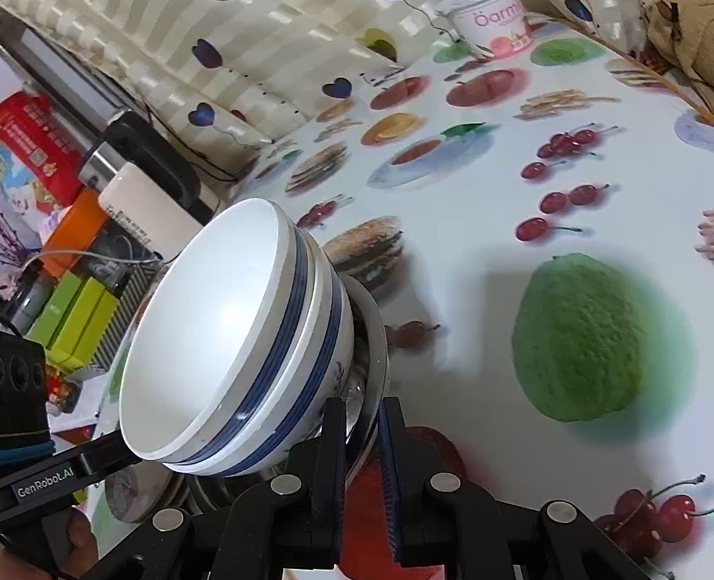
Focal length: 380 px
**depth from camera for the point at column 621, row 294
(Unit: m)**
0.152 metres.

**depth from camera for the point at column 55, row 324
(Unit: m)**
0.512 metres.

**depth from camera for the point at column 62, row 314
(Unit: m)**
0.524 metres.

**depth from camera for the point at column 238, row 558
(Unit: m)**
0.051 metres.

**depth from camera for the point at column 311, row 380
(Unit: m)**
0.116 metres.

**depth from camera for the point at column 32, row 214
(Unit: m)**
0.571 metres.

